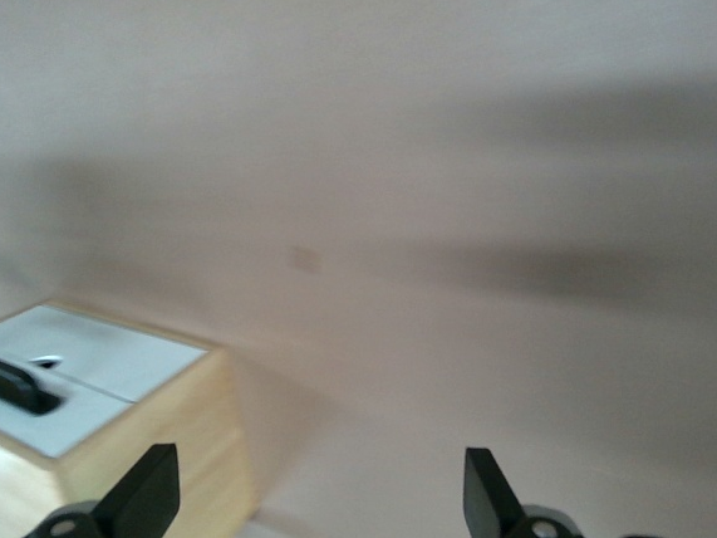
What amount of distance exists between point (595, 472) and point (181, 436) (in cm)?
39.4

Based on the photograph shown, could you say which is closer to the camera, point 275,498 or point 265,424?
point 265,424

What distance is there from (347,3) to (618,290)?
267 millimetres

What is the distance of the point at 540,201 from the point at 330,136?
0.537 ft

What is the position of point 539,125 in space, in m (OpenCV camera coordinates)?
(0.114, -0.090, 0.307)

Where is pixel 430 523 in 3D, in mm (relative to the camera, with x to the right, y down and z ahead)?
(74, 263, 494)

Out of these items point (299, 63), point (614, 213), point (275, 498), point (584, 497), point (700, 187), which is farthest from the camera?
point (275, 498)

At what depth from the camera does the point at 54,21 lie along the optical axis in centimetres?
48.0

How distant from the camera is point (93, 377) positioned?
503 millimetres

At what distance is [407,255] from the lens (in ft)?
1.27

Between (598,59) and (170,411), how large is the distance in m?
0.47

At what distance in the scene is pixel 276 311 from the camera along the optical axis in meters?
0.48

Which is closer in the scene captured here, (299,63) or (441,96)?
(441,96)

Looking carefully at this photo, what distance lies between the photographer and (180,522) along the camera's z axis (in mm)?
517

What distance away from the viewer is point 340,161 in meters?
0.38

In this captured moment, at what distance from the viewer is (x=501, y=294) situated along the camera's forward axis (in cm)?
36.2

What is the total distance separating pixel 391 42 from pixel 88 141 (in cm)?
36.8

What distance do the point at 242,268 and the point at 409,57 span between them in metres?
0.26

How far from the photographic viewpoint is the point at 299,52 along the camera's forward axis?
365mm

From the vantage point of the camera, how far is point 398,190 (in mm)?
370

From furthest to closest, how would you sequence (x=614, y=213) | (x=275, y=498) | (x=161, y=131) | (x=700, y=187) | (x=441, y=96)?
(x=275, y=498) > (x=161, y=131) > (x=441, y=96) > (x=614, y=213) > (x=700, y=187)

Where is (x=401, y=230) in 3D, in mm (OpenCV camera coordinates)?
(33, -30, 382)

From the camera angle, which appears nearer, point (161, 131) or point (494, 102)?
point (494, 102)
